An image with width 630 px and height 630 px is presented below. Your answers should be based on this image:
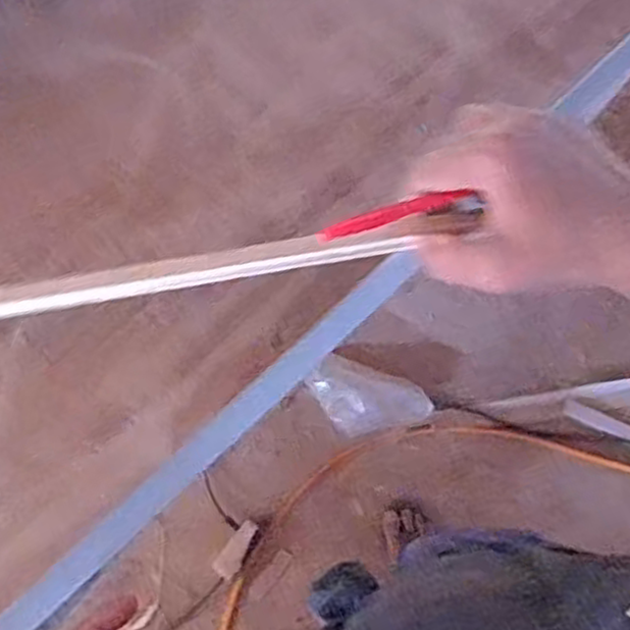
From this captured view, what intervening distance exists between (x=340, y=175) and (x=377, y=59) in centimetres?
10.2

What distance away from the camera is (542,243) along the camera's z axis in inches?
15.38

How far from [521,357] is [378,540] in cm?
47.3

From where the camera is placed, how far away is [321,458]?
145.0 cm

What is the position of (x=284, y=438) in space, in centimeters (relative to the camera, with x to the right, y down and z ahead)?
(-6.2, 24.3, 145.9)

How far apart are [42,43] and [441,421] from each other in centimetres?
111.7

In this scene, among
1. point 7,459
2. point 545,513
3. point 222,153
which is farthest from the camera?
point 545,513

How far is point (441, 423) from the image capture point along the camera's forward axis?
1.456 m

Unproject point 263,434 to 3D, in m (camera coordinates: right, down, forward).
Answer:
(-0.105, 0.236, 1.465)

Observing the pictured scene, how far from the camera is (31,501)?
0.422 m

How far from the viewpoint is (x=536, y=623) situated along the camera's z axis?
330 mm

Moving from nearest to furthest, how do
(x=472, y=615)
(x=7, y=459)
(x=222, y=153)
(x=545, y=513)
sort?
(x=472, y=615), (x=7, y=459), (x=222, y=153), (x=545, y=513)

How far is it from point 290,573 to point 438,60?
1.103 metres

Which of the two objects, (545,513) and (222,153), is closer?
(222,153)

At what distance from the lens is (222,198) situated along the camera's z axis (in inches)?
19.37

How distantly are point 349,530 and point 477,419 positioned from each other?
1.071 ft

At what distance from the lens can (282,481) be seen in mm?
1458

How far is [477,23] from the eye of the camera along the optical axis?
54.8 centimetres

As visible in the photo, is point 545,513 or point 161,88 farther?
point 545,513

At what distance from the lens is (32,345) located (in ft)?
1.476

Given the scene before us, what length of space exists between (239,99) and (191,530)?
1024 mm

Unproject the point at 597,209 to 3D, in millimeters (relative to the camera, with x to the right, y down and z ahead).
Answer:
(143, -54, 393)

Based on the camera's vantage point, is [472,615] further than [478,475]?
No
